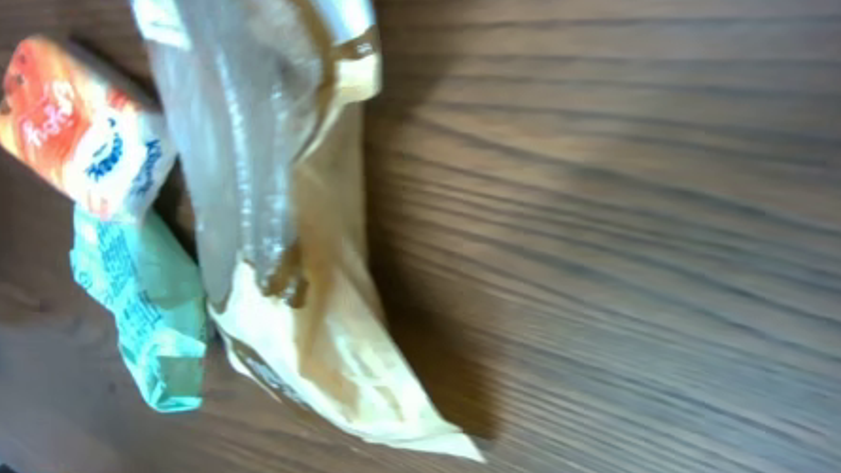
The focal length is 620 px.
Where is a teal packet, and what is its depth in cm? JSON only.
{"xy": [133, 267], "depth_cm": 25.8}
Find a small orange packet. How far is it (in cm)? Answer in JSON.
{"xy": [74, 122], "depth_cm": 24.4}
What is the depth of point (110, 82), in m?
0.24
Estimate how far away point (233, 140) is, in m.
0.17
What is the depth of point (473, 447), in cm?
22.6
